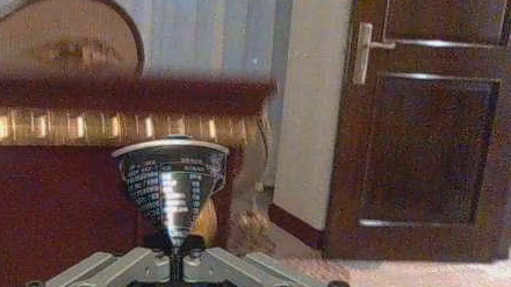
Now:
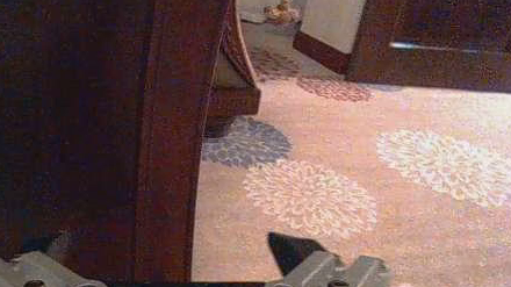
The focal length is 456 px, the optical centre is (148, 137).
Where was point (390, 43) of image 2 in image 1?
[360, 221]
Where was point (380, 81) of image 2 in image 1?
[356, 259]
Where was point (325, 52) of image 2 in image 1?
[300, 227]
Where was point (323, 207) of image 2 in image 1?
out of view
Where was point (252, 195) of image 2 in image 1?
out of view
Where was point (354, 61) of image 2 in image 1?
[328, 237]
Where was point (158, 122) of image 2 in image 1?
out of view
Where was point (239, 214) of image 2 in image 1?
out of view
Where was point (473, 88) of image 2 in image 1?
[448, 260]
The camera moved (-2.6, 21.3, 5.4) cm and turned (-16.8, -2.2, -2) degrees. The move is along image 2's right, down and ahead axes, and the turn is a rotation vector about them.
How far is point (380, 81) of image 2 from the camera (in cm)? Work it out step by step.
Match in image 1: (356, 259)
Lens distortion: small
Without the rotation = (356, 259) rotated by (16.8, 2.2, 2) degrees = (368, 131)
Disparity in y = 131 - 81 = 50 px
Pixels from centre = 131 - 137 = -6 px
Depth = (focal length * move down - pixels from centre * move ahead) / disparity = (456 * 21.3 - (-6) * 5.4) / 50 = (9712.8 - (-32.4)) / 50 = 9745.2 / 50 = 194.9 cm
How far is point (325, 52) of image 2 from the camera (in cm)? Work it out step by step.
Match in image 1: (300, 227)
Lens distortion: small
Without the rotation = (300, 227) rotated by (16.8, 2.2, 2) degrees = (316, 98)
Disparity in y = 98 - 52 = 46 px
Pixels from centre = 98 - 137 = -39 px
Depth = (focal length * move down - pixels from centre * move ahead) / disparity = (456 * 21.3 - (-39) * 5.4) / 46 = (9712.8 - (-210.6)) / 46 = 9923.4 / 46 = 215.7 cm
